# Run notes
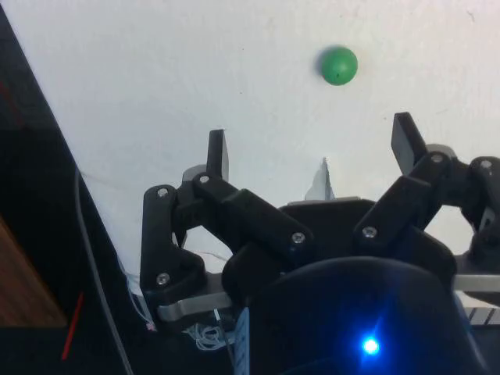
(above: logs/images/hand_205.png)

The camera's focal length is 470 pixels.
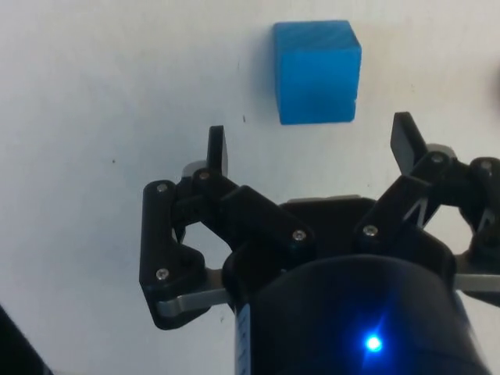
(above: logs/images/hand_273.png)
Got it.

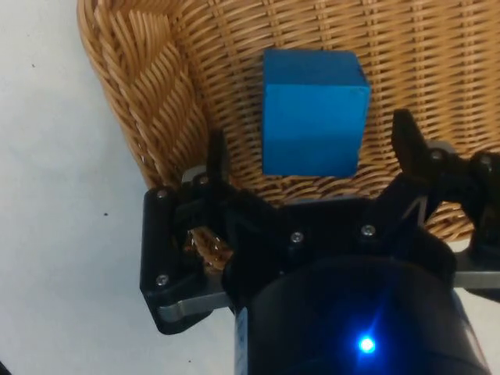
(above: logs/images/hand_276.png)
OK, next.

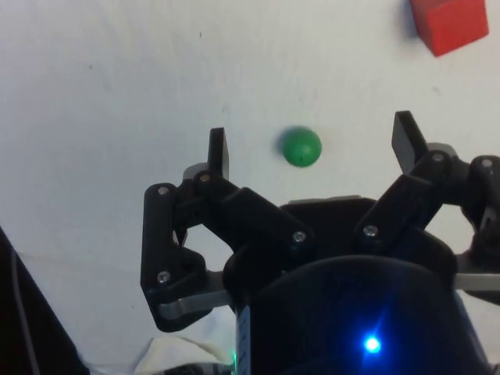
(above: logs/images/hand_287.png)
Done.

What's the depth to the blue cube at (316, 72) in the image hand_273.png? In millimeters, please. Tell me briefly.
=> Maybe 283 mm.
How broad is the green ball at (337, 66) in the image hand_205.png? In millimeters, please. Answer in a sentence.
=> It measures about 42 mm.
